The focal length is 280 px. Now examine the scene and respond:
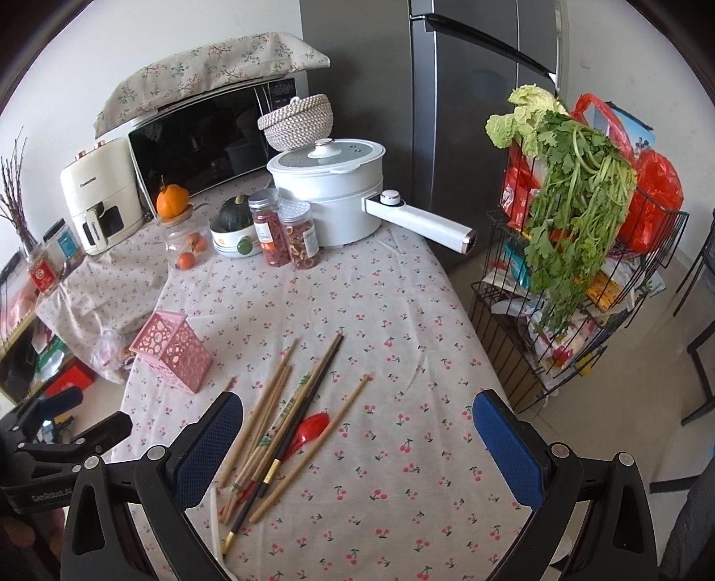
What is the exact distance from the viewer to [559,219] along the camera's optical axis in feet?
0.727

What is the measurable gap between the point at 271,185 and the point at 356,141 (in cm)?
31.5

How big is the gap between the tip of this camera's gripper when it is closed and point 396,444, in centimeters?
19.9

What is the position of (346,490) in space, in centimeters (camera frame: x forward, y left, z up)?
(25.5, 1.4, -19.0)

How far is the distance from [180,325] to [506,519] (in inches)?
18.06

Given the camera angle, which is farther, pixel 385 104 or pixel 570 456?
pixel 385 104

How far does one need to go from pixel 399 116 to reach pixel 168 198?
1.886 ft

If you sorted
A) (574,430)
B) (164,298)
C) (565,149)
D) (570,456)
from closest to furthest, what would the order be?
(570,456) < (565,149) < (164,298) < (574,430)

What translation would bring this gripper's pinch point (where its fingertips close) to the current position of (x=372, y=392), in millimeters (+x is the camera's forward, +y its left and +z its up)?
(212, -16, -62)

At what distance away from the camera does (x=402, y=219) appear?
0.441m

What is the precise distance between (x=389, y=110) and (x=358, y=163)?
0.323m

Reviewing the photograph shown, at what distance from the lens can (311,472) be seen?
0.272 meters

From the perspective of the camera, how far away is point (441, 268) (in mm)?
502

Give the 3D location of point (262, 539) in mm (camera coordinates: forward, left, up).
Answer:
(211, 105, -244)

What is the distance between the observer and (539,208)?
23.6cm

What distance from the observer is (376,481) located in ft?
0.850

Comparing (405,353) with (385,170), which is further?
(385,170)

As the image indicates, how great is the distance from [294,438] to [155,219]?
0.714 metres

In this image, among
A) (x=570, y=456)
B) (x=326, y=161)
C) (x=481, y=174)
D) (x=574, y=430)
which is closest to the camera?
(x=570, y=456)

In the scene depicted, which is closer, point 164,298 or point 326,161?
point 326,161

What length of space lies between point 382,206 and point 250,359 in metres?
0.332

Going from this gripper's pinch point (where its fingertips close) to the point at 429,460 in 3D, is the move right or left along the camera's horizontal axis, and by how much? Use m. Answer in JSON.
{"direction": "right", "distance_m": 0.076}

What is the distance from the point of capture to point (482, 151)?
639mm

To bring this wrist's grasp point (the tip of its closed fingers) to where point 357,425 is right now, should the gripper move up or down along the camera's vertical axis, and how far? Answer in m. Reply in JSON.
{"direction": "down", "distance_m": 0.096}

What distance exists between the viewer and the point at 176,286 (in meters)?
0.511

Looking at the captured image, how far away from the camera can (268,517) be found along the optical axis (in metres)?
0.232

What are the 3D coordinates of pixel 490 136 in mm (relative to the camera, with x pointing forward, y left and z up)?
(303, -189, 258)
